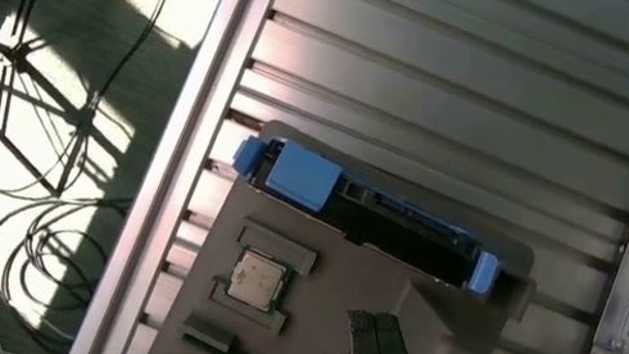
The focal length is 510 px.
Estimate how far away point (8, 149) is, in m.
1.084
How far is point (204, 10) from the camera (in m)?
1.226
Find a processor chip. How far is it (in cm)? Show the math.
Pixel: (256, 284)
Opposite edges: (233, 269), (279, 292)
Span in pixels = sqrt((279 - 233)^2 + (292 - 269)^2) = 51 px
True span: about 3.5 cm
Distance from the camera = focal length * true span / span in pixels = 510 * 3.5 / 51 = 35.0 cm
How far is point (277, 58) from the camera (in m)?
0.375
